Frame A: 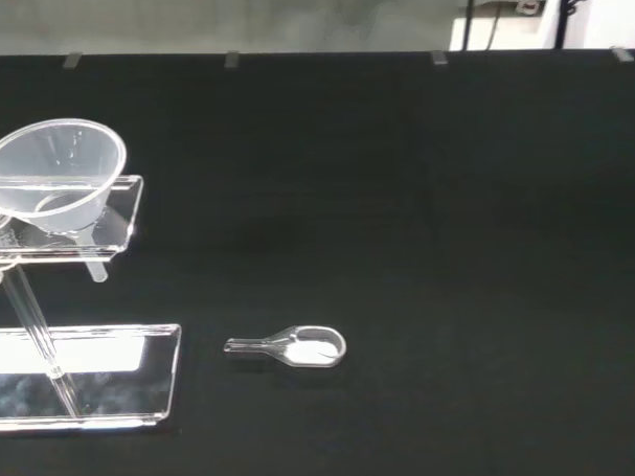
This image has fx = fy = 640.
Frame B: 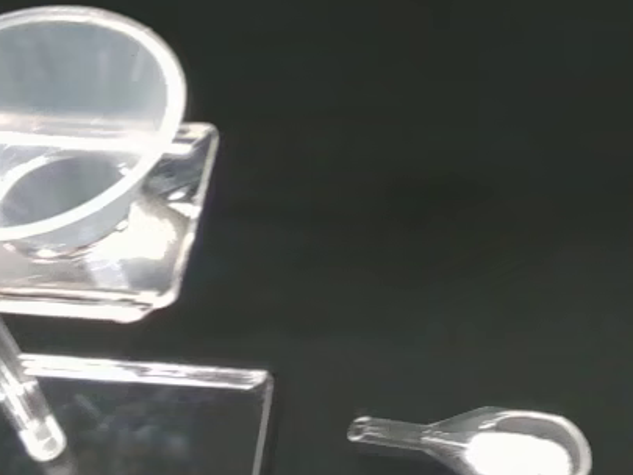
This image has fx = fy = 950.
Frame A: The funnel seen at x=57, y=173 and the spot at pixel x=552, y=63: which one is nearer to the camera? funnel seen at x=57, y=173
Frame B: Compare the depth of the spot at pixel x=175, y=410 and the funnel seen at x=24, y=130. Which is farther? spot at pixel x=175, y=410
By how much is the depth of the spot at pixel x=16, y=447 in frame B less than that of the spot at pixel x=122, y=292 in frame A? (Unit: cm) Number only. 16.3
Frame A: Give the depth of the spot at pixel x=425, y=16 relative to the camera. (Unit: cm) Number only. 135.6
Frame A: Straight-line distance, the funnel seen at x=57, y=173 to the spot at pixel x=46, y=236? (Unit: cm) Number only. 5.2
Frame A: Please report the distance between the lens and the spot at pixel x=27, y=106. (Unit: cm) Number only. 85.3
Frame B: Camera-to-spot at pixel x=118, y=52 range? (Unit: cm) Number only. 29.7
